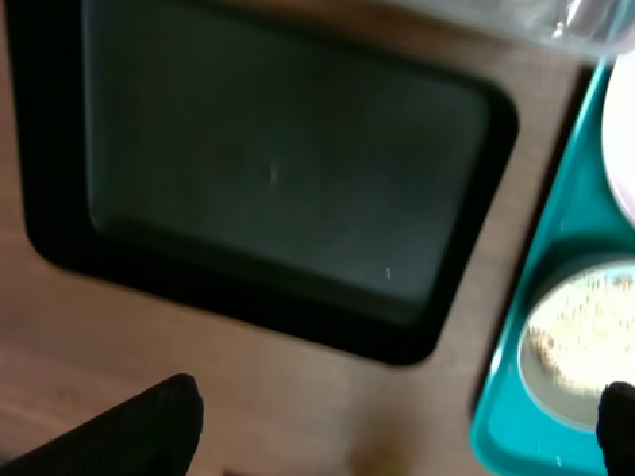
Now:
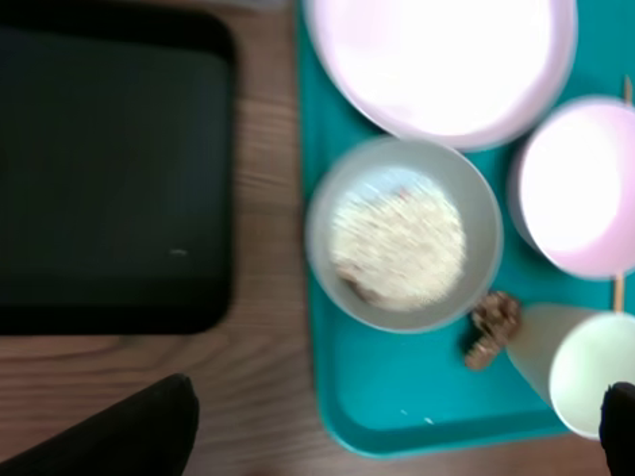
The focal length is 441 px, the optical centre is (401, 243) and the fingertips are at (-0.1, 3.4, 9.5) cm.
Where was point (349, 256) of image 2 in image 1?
[548, 327]
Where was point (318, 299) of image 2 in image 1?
[502, 348]
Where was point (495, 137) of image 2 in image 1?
out of view
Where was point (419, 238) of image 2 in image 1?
[624, 334]
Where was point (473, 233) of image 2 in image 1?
out of view
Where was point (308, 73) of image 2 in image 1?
[576, 137]
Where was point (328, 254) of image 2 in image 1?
[530, 319]
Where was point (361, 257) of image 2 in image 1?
[559, 331]
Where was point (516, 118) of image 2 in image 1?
out of view
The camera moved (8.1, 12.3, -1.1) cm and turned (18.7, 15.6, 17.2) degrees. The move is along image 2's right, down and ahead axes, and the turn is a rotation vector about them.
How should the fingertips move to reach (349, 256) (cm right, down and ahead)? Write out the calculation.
Match in image 1: (548, 327)
Lens distortion: small
Corrected for the turn = (548, 327) rotated by (-18.7, -15.6, -17.2) degrees = (473, 446)
Parallax in y = 446 − 256 = 190 px
Pixels from centre = 446 − 243 = 203 px
Depth = (focal length × move down − pixels from centre × move ahead) / parallax = (441 × 12.3 − 203 × (-1.1)) / 190 = (5424.3 − (-223.3)) / 190 = 5647.6 / 190 = 29.7 cm
Right of the camera = (x − centre x) × depth / focal length = (349 − 401) × 29.7 / 441 = -3.5 cm
Down from the camera = (y − centre y) × depth / focal length = (256 − 243) × 29.7 / 441 = 0.9 cm
From the fingertips = (right, down, depth) − fingertips = (-3.5, 0.9, 29.7) − (-0.1, 3.4, 9.5) = (-3.4, -2.5, 20.2) cm
Would closing now pinch that exact spot? no
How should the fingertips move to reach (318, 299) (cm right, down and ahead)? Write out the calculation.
Match in image 1: (502, 348)
Lens distortion: small
Corrected for the turn = (502, 348) rotated by (-18.7, -15.6, -17.2) degrees = (438, 489)
Parallax in y = 489 − 299 = 190 px
Pixels from centre = 489 − 243 = 246 px
Depth = (focal length × move down − pixels from centre × move ahead) / parallax = (441 × 12.3 − 246 × (-1.1)) / 190 = (5424.3 − (-270.6)) / 190 = 5694.9 / 190 = 30.0 cm
Right of the camera = (x − centre x) × depth / focal length = (318 − 401) × 30.0 / 441 = -5.6 cm
Down from the camera = (y − centre y) × depth / focal length = (299 − 243) × 30.0 / 441 = 3.8 cm
From the fingertips = (right, down, depth) − fingertips = (-5.6, 3.8, 30.0) − (-0.1, 3.4, 9.5) = (-5.5, 0.4, 20.5) cm
Would closing now pinch that exact spot? no
